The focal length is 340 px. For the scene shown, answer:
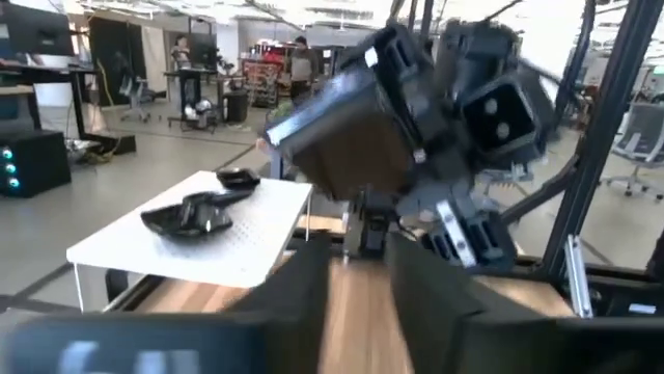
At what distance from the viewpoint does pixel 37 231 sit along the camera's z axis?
7.742 feet

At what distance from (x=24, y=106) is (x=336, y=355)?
4.24 m

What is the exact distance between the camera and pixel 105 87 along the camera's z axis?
14.218ft

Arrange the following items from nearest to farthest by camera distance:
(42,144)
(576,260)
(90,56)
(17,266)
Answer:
(576,260), (17,266), (42,144), (90,56)

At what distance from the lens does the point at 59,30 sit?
3.50m

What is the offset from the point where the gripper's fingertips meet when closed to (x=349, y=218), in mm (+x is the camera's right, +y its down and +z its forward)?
(25, 49, 681)

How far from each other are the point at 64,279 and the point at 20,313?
274 millimetres

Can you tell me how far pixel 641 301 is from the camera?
644 mm

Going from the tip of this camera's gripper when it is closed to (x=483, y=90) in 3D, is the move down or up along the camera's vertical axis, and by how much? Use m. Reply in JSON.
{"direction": "up", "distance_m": 0.083}

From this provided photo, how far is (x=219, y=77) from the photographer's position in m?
5.03

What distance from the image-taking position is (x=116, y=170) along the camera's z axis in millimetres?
3589

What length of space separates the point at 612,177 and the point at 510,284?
13.903ft

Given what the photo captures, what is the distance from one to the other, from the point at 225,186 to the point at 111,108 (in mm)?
4974

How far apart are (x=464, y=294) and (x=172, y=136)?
5686mm

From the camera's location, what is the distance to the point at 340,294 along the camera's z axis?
591 mm

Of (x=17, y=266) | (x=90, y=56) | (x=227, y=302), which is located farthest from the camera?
(x=90, y=56)

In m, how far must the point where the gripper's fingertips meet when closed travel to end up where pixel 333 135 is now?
0.07

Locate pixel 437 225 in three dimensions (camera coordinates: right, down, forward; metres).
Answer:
(0.072, 0.025, 0.236)

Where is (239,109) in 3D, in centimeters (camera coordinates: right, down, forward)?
(-148.3, -124.8, 523.3)

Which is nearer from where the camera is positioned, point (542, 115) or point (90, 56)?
point (542, 115)

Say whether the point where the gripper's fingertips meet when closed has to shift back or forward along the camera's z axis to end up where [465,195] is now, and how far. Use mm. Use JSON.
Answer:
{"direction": "forward", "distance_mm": 112}

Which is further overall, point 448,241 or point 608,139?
point 608,139

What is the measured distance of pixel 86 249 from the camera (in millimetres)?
383

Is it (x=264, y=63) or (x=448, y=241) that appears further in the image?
(x=264, y=63)

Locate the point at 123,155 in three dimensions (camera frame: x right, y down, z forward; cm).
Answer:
(-258.4, -42.2, 409.6)

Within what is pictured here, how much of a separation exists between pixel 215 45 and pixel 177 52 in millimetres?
550

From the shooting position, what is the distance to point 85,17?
3.96 meters
